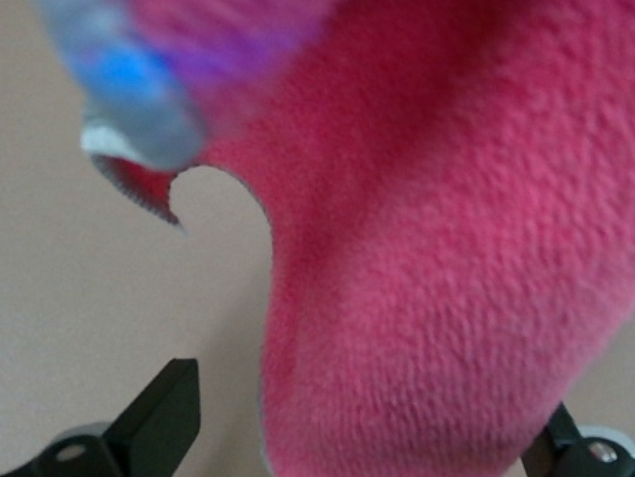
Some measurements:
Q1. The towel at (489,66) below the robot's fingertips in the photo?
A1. no

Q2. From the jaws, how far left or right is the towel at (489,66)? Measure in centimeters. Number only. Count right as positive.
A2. 2.8

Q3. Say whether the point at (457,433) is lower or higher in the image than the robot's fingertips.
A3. lower

